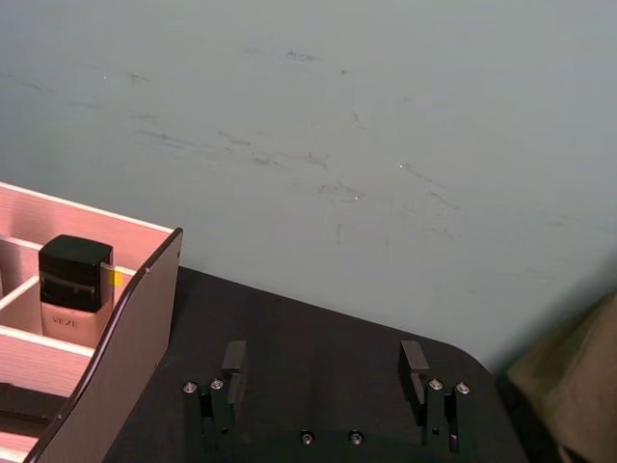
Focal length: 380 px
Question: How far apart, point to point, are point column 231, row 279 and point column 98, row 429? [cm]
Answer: roughly 28.4 centimetres

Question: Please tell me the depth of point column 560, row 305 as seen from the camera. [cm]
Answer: roughly 48.9 centimetres

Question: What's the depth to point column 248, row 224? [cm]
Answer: roughly 48.4 centimetres

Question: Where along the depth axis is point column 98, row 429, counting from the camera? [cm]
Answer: roughly 24.9 centimetres

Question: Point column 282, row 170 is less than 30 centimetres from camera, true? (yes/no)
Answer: no

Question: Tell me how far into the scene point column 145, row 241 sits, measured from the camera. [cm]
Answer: roughly 31.9 centimetres

